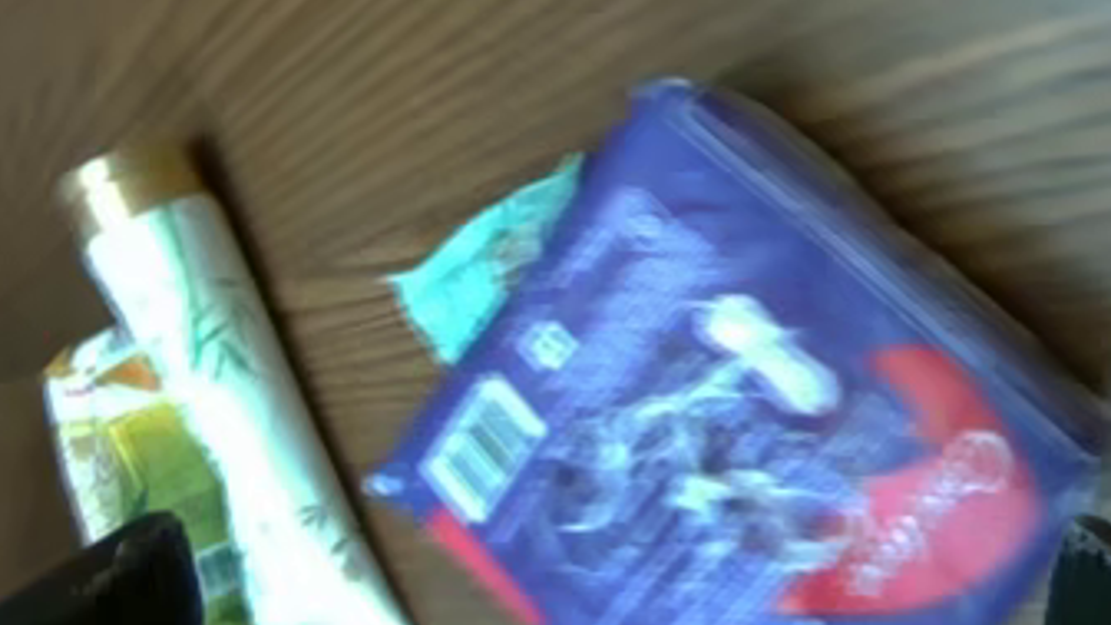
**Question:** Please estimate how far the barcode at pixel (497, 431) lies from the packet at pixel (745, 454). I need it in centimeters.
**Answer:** 6.6

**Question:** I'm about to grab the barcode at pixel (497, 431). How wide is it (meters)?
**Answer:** 0.021

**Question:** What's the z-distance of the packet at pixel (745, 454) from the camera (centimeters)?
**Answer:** 22.7

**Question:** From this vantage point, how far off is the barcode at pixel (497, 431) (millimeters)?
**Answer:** 261

